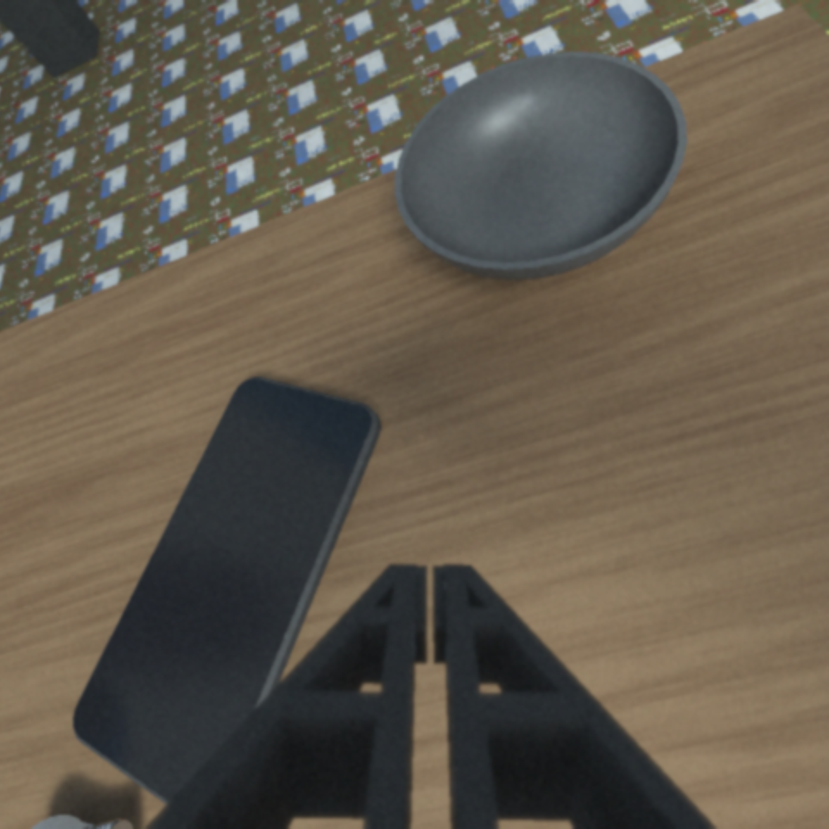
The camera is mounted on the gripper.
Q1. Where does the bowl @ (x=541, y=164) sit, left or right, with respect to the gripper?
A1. Right

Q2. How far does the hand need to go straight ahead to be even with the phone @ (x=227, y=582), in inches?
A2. 3.7 in

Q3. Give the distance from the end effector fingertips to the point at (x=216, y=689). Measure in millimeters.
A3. 144 mm

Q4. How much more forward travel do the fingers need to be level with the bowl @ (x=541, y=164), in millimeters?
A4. 197 mm

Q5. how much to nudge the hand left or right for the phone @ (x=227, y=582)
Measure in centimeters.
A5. Left by 8.0 cm

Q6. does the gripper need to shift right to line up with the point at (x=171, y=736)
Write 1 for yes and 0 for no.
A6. 0

